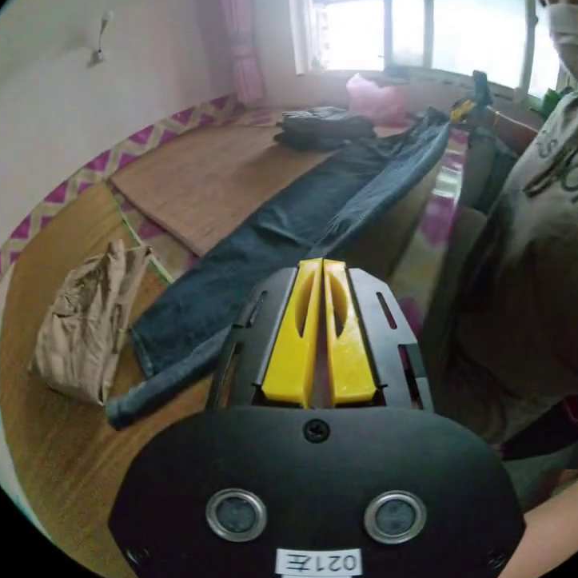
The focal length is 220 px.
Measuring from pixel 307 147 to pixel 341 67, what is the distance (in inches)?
46.07

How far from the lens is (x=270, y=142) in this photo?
38.73 inches

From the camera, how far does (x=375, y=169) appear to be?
25.37 inches

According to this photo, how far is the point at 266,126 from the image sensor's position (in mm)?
1206

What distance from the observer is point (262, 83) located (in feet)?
4.982

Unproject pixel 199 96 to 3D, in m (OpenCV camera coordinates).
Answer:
(-0.881, -1.644, 1.489)

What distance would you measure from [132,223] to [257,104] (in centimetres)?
174.2

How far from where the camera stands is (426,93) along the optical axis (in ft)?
3.192

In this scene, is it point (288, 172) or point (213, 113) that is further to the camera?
point (213, 113)

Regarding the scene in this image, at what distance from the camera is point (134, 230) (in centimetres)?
71.1

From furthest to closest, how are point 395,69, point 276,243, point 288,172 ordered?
1. point 395,69
2. point 288,172
3. point 276,243

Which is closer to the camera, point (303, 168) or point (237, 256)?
point (237, 256)

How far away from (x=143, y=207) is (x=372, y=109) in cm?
131.6

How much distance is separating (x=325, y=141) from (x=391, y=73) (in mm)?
998

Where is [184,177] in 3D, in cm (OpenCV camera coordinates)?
(-48.7, -47.5, 89.5)

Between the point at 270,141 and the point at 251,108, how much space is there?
46.98 inches

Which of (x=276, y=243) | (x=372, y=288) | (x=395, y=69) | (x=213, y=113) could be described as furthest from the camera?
(x=213, y=113)

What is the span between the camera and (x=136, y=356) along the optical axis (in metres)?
0.382

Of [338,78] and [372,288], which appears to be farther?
[338,78]

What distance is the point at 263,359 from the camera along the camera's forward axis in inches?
3.00

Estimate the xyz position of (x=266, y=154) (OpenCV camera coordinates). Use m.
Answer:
(-0.115, -0.580, 0.889)

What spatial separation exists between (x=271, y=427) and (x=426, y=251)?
0.512 metres

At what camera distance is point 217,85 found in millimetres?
1524
